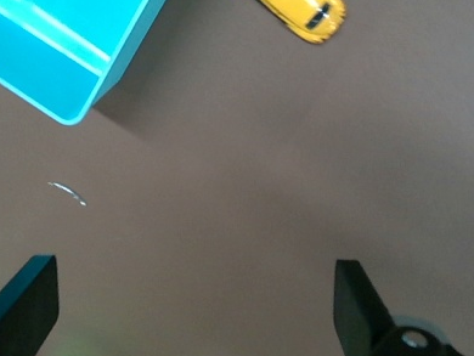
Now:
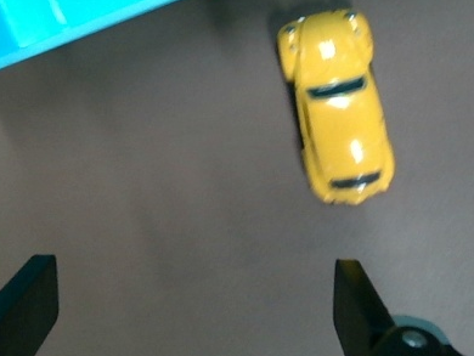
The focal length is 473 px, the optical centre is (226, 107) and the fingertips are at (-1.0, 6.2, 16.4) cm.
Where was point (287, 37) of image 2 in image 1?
out of view
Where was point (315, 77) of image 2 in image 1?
out of view
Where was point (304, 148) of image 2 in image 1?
[284, 22]
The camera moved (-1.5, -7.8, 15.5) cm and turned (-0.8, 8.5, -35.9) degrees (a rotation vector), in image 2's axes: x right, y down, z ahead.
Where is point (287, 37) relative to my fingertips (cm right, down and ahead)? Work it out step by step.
Match in image 1: out of view, so can't triangulate
Depth ≈ 24.5 cm
Right of the camera = (x - centre x) × depth / focal length = (287 - 226) × 24.5 / 473 = 3.2 cm
Down from the camera = (y - centre y) × depth / focal length = (37 - 107) × 24.5 / 473 = -3.6 cm
Offset = (right, down, depth) - fingertips = (3.2, -3.6, 24.5) - (-1.0, 6.2, 16.4) = (4.2, -9.8, 8.1) cm
Between the fingers? no
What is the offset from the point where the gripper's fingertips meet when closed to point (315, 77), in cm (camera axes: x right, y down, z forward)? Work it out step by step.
Match in image 1: out of view, so can't triangulate
Depth ≈ 23.9 cm
Right of the camera = (x - centre x) × depth / focal length = (315 - 226) × 23.9 / 473 = 4.5 cm
Down from the camera = (y - centre y) × depth / focal length = (77 - 107) × 23.9 / 473 = -1.5 cm
Offset = (right, down, depth) - fingertips = (4.5, -1.5, 23.9) - (-1.0, 6.2, 16.4) = (5.5, -7.7, 7.5) cm
Between the fingers? no
